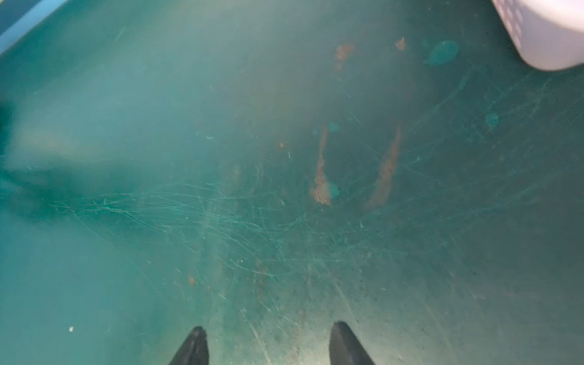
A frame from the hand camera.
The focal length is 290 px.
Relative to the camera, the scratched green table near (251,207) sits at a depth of 236 millimetres.
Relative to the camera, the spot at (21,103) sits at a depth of 406 millimetres.
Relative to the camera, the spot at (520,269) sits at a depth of 173 millimetres.
